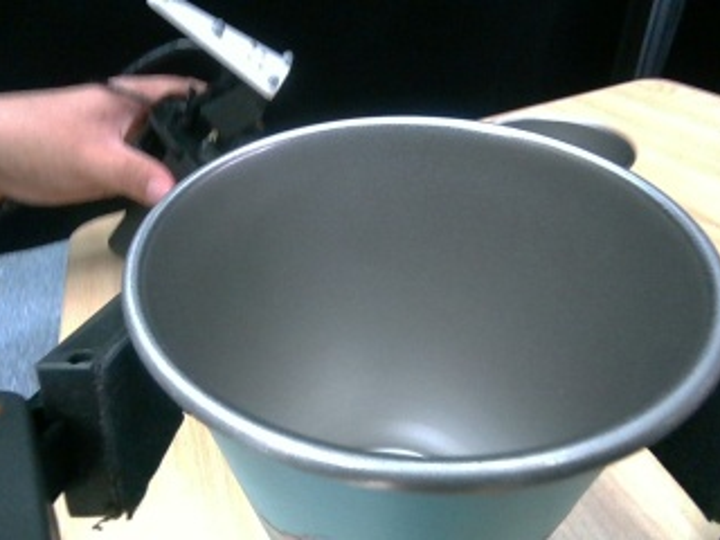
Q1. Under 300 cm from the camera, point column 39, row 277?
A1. yep

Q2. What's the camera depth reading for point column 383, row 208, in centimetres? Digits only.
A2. 12.0

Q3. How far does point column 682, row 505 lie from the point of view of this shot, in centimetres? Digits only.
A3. 18.3

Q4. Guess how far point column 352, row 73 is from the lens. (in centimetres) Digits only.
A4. 103.5

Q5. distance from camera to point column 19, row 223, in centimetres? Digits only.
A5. 99.5

